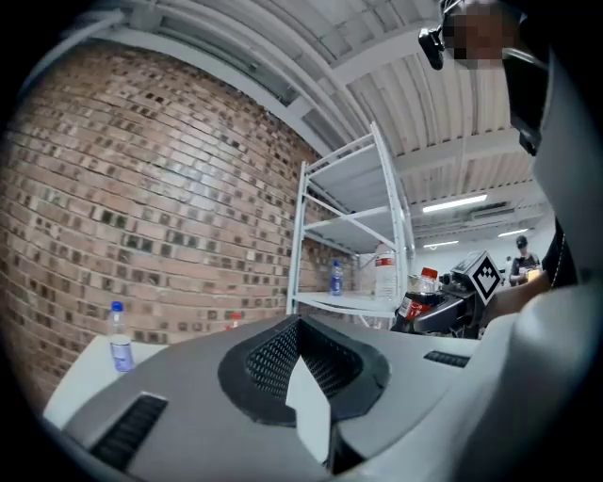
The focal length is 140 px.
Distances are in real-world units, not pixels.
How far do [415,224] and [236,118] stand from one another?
511.5 cm

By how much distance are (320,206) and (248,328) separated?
1238 mm

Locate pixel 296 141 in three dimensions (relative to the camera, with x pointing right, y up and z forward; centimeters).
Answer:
(-4.7, 88.1, 113.3)

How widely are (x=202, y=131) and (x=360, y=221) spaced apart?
100.7 cm

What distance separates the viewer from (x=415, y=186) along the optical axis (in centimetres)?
241.1

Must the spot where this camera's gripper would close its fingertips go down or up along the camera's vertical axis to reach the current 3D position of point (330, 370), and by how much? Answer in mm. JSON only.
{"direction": "down", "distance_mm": 19}

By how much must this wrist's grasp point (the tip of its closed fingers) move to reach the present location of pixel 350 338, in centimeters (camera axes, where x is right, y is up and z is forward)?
(1.7, 0.2, -4.7)

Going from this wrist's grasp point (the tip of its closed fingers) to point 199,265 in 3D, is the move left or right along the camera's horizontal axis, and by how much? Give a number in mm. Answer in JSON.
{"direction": "left", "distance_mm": 454}

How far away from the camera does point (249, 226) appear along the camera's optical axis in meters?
0.741

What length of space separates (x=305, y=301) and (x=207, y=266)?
1.679ft

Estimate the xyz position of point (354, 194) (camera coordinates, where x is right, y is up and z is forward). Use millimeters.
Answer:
(477, 406, 1204)

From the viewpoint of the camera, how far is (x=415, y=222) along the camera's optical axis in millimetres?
3730

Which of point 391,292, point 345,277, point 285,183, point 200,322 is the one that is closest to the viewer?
point 200,322

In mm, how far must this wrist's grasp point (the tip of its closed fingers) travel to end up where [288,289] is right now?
754

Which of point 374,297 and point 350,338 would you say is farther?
point 374,297

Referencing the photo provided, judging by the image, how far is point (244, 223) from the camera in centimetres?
72.2

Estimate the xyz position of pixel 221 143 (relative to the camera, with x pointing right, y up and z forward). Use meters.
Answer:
(-0.452, 0.547, 0.657)

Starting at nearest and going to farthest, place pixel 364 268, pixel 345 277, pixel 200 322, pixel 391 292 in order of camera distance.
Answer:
pixel 200 322 < pixel 391 292 < pixel 345 277 < pixel 364 268

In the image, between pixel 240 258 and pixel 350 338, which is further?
pixel 240 258

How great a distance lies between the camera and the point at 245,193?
746 millimetres

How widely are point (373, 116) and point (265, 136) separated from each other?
1.468 metres

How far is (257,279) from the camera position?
2.405ft

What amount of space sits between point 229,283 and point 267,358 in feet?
2.192

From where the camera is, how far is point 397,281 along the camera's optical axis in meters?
0.451

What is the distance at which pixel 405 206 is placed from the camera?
3.965 ft

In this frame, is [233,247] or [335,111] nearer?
[233,247]

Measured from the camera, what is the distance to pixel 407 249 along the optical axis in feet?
3.586
